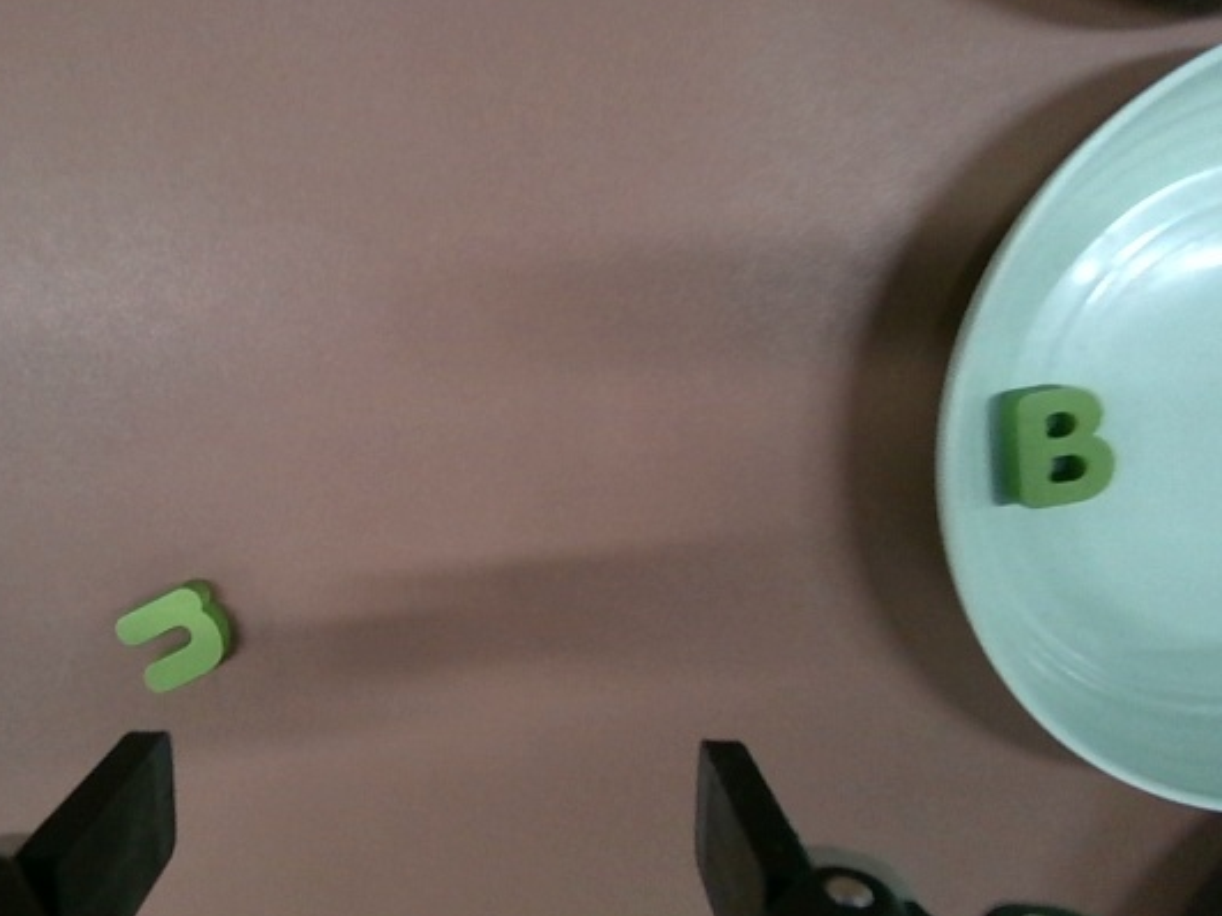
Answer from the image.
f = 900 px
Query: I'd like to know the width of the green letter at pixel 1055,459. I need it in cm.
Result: 2.6 centimetres
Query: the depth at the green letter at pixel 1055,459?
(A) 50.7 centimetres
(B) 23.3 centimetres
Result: (B)
